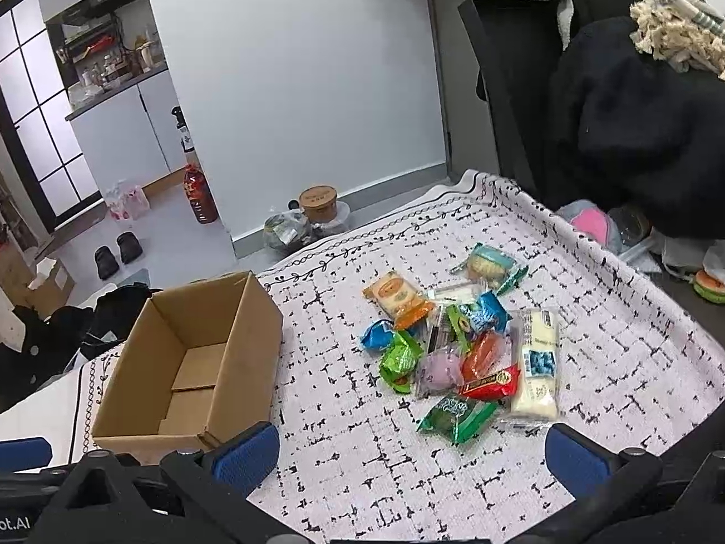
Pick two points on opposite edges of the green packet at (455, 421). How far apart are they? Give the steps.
Physical size ≈ 3.9 cm
Opposite edges: (449, 440), (464, 397)
Apparent size = √((464 - 449)² + (440 - 397)²) = 46 px
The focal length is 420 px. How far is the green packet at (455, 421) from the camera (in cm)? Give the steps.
Depth = focal length · physical size / apparent size = 420 · 3.9 / 46 = 35.6 cm
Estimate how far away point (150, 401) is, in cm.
40.0
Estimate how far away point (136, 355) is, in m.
0.392
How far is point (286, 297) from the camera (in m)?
0.524
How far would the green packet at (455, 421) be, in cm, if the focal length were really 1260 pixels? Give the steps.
Depth = focal length · physical size / apparent size = 1260 · 3.9 / 46 = 106.8 cm
